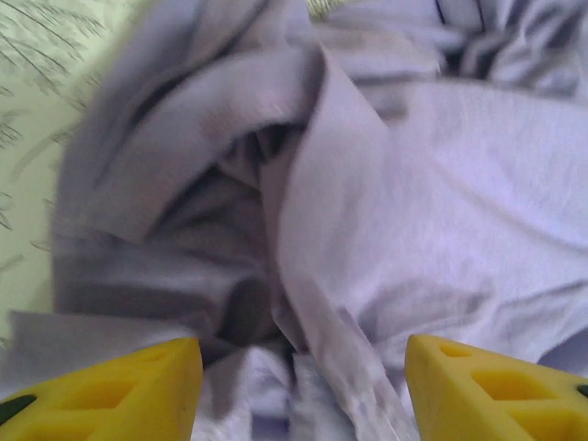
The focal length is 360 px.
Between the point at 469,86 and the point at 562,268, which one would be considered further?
the point at 562,268

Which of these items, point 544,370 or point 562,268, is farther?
point 562,268

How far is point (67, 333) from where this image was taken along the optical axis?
131mm

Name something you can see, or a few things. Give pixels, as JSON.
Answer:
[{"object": "t-shirt", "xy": [386, 202]}]

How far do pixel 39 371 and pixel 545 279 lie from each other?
0.747 feet

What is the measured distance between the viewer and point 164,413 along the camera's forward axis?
0.071 metres

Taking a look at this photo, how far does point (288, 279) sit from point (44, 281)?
10.3 cm

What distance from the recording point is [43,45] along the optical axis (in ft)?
0.476

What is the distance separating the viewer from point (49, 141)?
0.479 ft

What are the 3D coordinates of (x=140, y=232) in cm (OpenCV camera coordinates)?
(-6.5, 0.5, 14.8)

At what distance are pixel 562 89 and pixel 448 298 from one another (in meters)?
0.115

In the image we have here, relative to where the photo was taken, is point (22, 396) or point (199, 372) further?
point (199, 372)

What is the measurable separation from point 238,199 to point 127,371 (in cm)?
10.0

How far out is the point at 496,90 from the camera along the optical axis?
0.161 metres

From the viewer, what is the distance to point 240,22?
16.1 centimetres

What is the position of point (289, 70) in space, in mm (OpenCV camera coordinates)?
(-3, -55, 131)

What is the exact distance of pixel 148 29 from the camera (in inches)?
6.20

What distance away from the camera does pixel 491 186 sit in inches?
6.51
